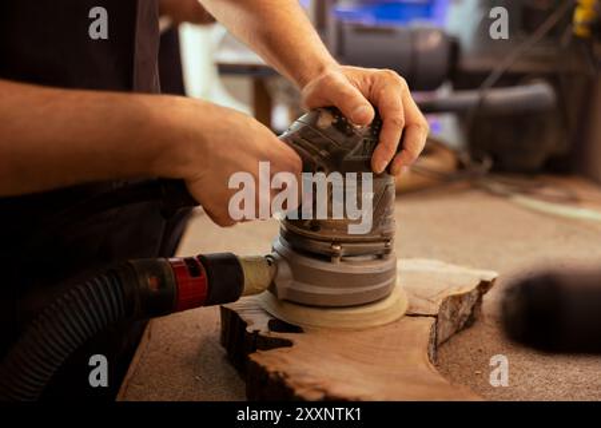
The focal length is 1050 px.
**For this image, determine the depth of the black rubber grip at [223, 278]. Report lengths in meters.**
1.035

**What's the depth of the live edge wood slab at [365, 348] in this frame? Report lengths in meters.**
1.052

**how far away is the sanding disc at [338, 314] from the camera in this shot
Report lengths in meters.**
1.083

